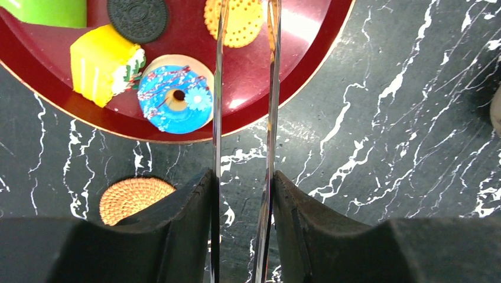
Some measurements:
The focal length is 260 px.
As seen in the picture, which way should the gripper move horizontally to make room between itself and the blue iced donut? right
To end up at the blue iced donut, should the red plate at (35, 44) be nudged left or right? right
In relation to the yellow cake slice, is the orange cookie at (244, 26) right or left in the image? right
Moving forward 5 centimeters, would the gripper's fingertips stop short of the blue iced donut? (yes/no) Yes
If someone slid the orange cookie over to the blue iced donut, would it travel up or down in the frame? down
